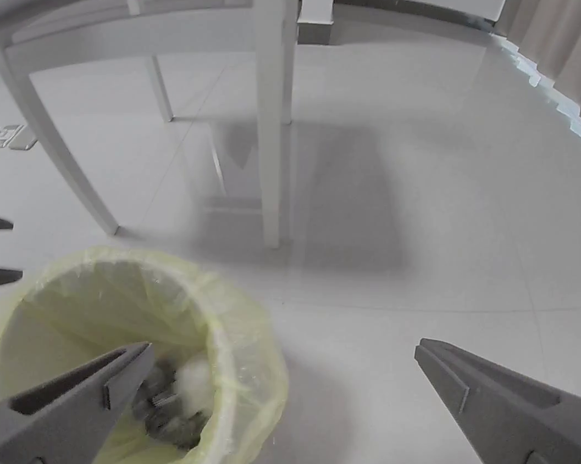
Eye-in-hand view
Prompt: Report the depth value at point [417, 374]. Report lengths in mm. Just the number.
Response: 404

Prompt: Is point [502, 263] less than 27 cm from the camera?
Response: Nope.

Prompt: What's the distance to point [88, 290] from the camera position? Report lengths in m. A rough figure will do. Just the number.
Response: 0.24

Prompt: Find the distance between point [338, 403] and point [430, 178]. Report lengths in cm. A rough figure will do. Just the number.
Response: 52

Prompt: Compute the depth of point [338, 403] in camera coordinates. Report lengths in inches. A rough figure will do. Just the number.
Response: 15

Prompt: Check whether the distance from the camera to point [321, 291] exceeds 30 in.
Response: Nope.

